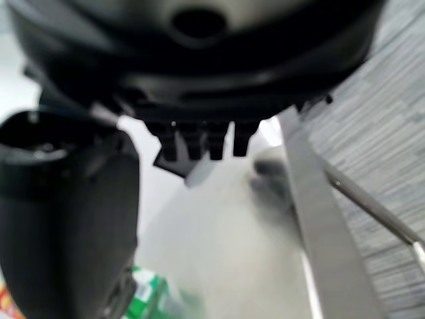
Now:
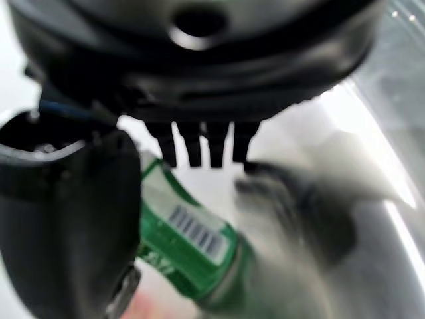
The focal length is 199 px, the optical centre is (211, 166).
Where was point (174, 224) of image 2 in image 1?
[139, 296]
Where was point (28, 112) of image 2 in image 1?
on the gripper
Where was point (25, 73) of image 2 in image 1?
on the gripper
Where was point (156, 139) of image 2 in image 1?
on the gripper
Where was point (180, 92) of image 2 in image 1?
on the gripper
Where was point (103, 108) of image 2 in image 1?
on the gripper
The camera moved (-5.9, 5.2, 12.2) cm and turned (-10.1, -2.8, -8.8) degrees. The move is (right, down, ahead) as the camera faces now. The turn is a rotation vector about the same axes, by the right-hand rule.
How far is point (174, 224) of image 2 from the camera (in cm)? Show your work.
Same point in image 1: (139, 296)
Lens distortion: small
With the camera's turn undone = (139, 296) rotated by (10.1, 2.8, 8.8) degrees = (141, 239)
Disparity in x = 141 - 174 = -33 px
Pixels from centre = 141 - 211 = -70 px
Depth = (focal length * move right - pixels from centre * move ahead) / disparity = (199 * (-5.9) - (-70) * 12.2) / (-33) = (-1174.1 - (-854)) / (-33) = -320.1 / (-33) = 9.7 cm
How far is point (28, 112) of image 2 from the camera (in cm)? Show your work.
Same point in image 1: it moves with the camera, so can't triangulate
Estimated depth: about 5.7 cm
